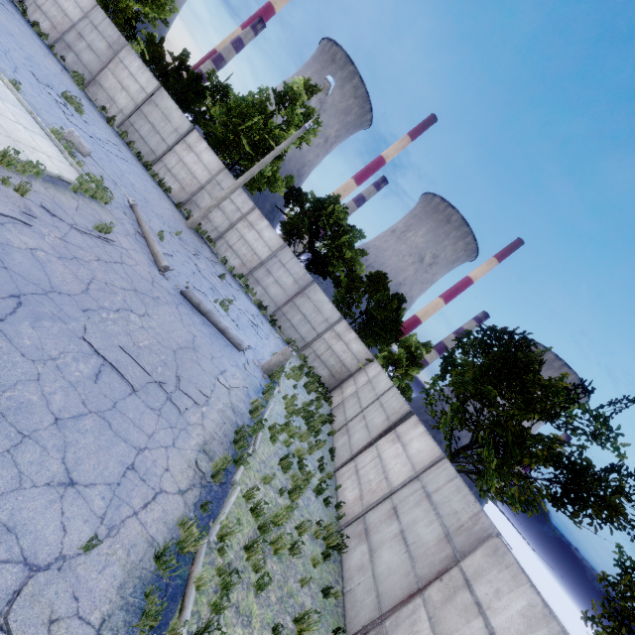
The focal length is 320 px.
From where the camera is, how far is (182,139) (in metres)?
19.0

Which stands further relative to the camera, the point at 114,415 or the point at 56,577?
the point at 114,415

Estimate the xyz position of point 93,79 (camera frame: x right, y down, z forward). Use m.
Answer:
(-13.20, -14.02, 18.73)

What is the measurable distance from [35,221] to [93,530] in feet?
21.0

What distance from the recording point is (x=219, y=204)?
59.0ft

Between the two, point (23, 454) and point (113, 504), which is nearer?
point (23, 454)

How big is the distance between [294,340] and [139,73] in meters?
18.1

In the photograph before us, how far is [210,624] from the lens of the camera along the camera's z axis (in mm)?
4281

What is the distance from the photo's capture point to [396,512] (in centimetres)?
827

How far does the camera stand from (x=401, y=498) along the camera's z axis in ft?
28.1

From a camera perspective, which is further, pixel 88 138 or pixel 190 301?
pixel 88 138

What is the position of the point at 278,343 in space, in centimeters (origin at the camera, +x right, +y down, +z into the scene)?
(-220, 148, 1786)

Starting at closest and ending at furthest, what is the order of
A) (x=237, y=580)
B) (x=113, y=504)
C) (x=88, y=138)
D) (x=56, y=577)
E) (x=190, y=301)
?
(x=56, y=577), (x=113, y=504), (x=237, y=580), (x=190, y=301), (x=88, y=138)

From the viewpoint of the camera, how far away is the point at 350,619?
664 cm

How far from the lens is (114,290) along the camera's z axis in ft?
25.0

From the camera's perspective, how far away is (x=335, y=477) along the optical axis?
1162 centimetres

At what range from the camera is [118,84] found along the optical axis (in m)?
18.7

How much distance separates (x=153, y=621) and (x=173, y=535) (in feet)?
3.82

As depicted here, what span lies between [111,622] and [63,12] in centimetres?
2879

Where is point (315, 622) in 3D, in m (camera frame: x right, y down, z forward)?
(-0.04, 5.30, 5.52)

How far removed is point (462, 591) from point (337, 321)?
15.3 meters

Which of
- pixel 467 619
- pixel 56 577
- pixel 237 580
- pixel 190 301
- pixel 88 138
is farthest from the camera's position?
pixel 88 138

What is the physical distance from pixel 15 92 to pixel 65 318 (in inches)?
383
